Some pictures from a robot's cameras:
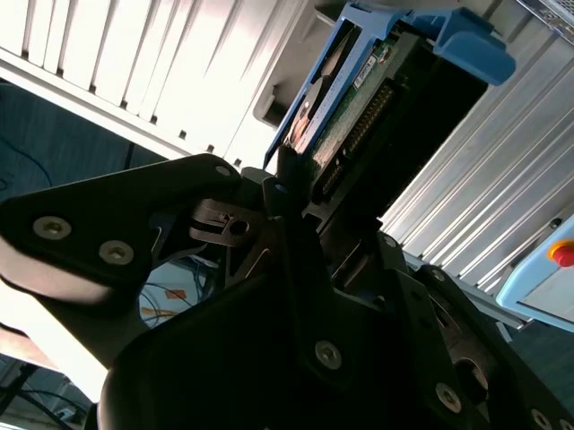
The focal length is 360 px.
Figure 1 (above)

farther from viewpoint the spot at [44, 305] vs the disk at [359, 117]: disk at [359, 117]
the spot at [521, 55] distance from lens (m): 0.396
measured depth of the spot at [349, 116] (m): 0.125
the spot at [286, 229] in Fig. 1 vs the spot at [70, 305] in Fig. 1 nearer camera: spot at [70, 305] in Fig. 1
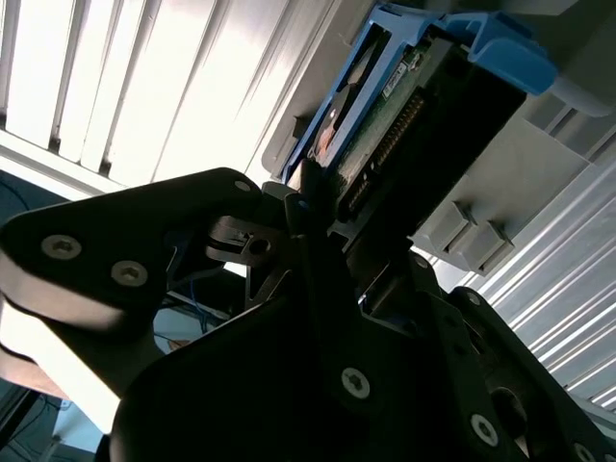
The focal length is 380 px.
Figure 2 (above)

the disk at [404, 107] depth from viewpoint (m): 0.106
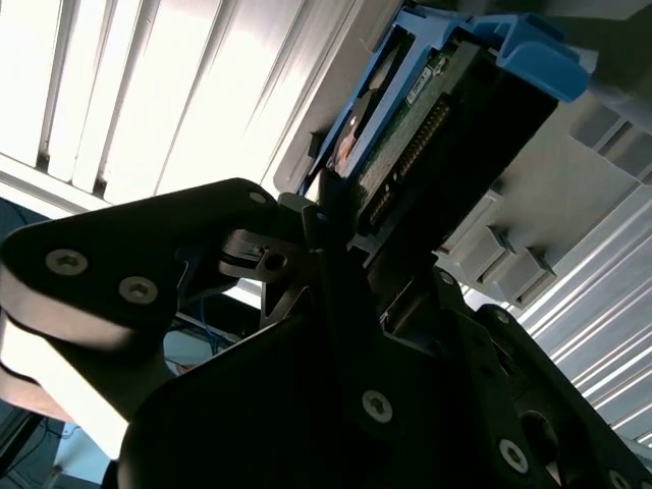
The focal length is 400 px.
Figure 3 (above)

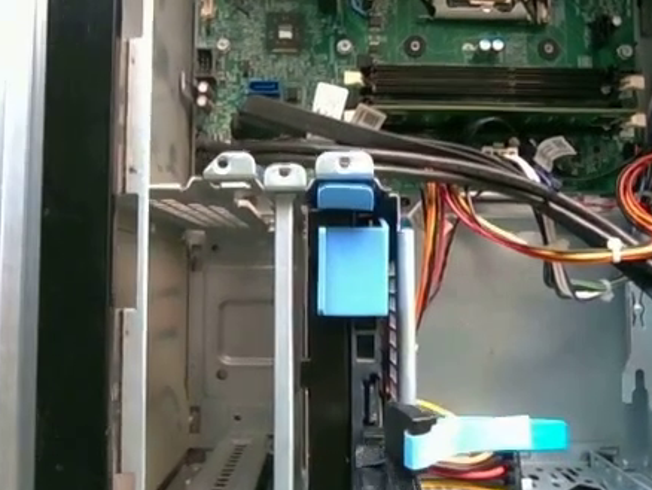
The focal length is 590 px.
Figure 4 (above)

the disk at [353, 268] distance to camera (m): 0.173
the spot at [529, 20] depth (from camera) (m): 0.318
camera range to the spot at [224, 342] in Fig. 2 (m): 0.070
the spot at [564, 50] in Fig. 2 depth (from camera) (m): 0.118
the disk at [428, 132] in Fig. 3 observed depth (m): 0.102
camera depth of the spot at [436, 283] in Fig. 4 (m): 0.324
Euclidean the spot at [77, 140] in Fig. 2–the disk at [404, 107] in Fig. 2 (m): 0.274
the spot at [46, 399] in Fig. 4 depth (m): 0.155
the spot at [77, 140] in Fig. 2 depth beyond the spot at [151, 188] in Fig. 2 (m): 0.192
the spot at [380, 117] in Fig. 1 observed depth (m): 0.111
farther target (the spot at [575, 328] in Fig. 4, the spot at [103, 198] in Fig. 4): spot at [575, 328] in Fig. 4
